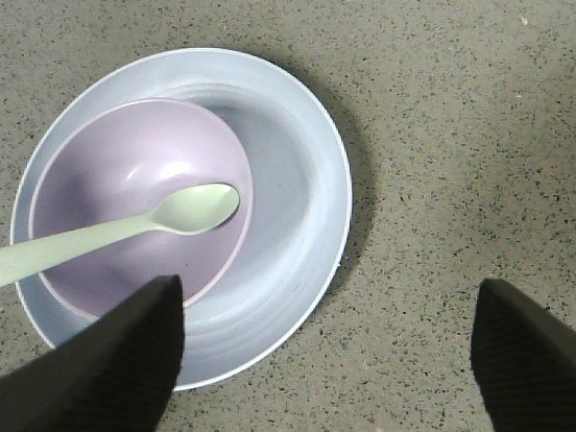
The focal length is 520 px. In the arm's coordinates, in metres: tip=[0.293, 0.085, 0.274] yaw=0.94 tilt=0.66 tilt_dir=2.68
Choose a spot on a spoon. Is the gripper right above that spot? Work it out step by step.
Spoon: at (194, 210)
Spot straight below the gripper: (371, 325)
Offset right in the image ~ -0.112 m
Offset up in the image ~ 0.069 m
Image right, in the arm's axes = (cos(yaw), sin(yaw)) = (cos(0.94), sin(0.94)) = (0.590, 0.808)
Image up, in the arm's axes = (-sin(yaw), cos(yaw)) = (-0.808, 0.590)
Move = offset right * image right + offset up * image up = -0.112 * (0.590, 0.808) + 0.069 * (-0.808, 0.590) = (-0.122, -0.050) m
New position = tip + move = (0.293, 0.085) + (-0.122, -0.050) = (0.171, 0.035) m
Length of the move = sqrt((-0.122)**2 + (-0.050)**2) = 0.132 m
Lined up (within 0.02 m)? 0.132 >= 0.02, so no
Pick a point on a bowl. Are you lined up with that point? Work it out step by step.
Bowl: at (276, 281)
Spot straight below the gripper: (371, 325)
Offset right in the image ~ -0.060 m
Offset up in the image ~ 0.026 m
Image right, in the arm's axes = (cos(yaw), sin(yaw)) = (cos(0.94), sin(0.94)) = (0.590, 0.808)
Image up, in the arm's axes = (-sin(yaw), cos(yaw)) = (-0.808, 0.590)
Move = offset right * image right + offset up * image up = -0.060 * (0.590, 0.808) + 0.026 * (-0.808, 0.590) = (-0.056, -0.033) m
New position = tip + move = (0.293, 0.085) + (-0.056, -0.033) = (0.237, 0.052) m
Length of the move = sqrt((-0.056)**2 + (-0.033)**2) = 0.065 m
Lined up (within 0.02 m)? 0.065 >= 0.02, so no
